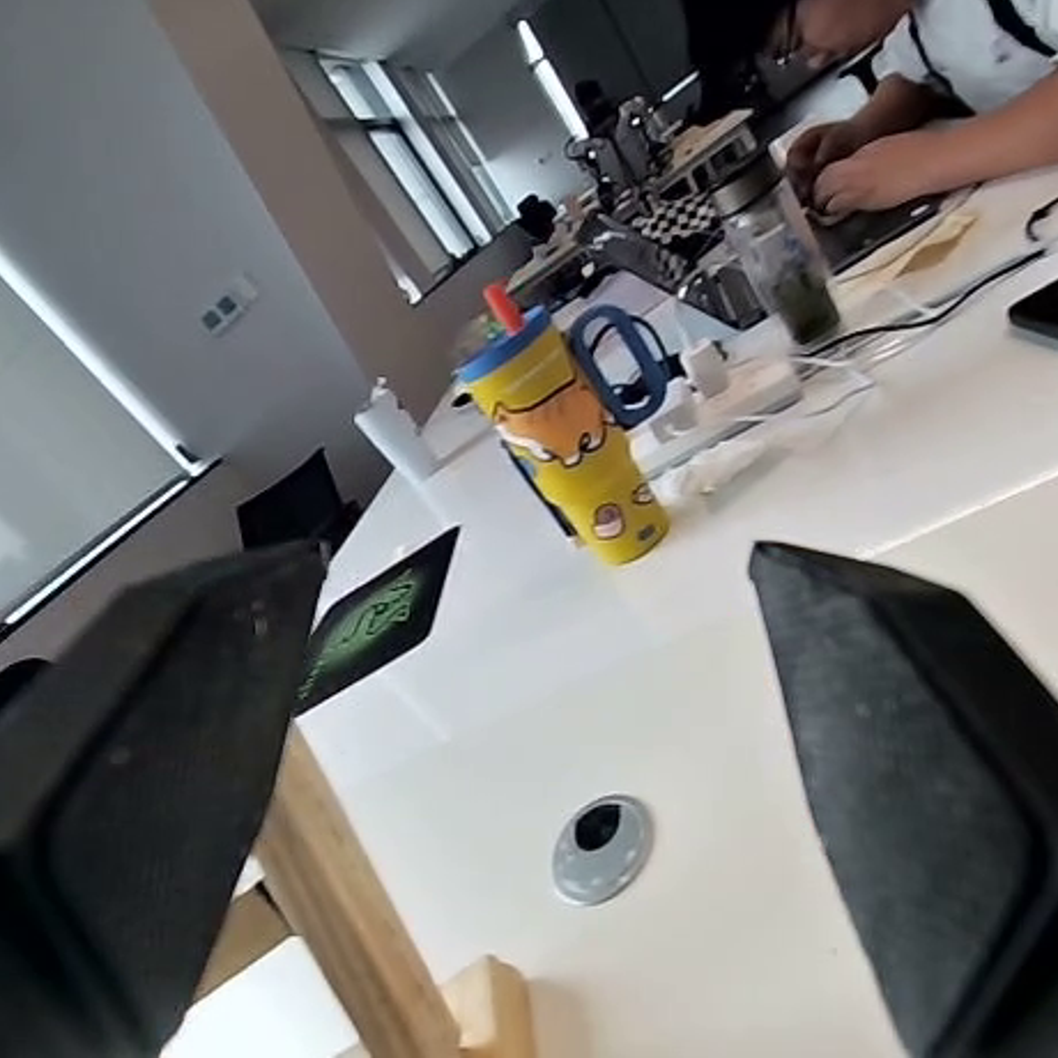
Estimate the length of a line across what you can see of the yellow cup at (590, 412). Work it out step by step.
Real size ≈ 20.2 cm
Opposite edges: (526, 325), (669, 520)
Size in the image = √((669 - 526)² + (520 - 325)²) = 242 px
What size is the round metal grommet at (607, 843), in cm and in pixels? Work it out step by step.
Real size ≈ 6.0 cm
Opposite edges: (559, 892), (645, 806)
Size in the image = √((645 - 559)² + (892 - 806)²) = 122 px
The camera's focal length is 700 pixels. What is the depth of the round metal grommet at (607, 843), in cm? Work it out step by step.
Distance from the camera = focal length × real size / size in the image = 700 × 6.0 / 122 = 34.4 cm
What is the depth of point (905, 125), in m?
1.030
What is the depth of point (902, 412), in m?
0.515
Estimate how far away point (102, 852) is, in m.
0.058
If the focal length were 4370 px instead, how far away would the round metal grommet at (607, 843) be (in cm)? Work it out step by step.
Distance from the camera = focal length × real size / size in the image = 4370 × 6.0 / 122 = 214.9 cm
